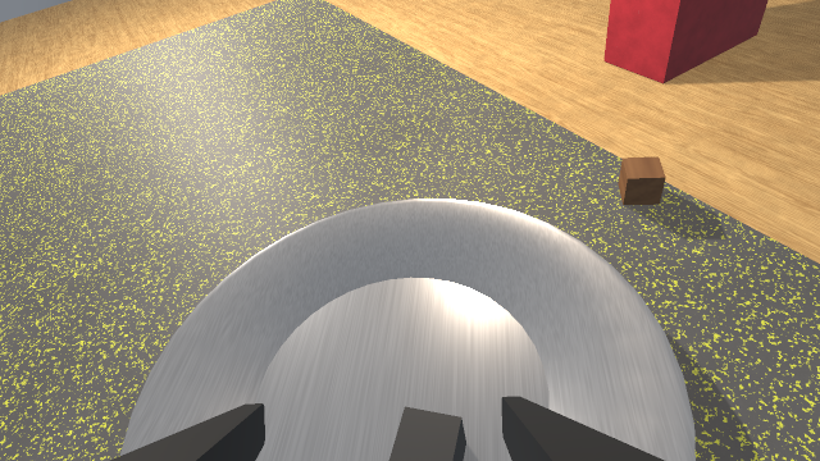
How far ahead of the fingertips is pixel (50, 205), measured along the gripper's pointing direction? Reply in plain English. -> About 202 mm, forward only.
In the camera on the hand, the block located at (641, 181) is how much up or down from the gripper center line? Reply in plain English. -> That's 90 mm up, gripper frame.
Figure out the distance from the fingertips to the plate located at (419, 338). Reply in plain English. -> The plate is 60 mm away.
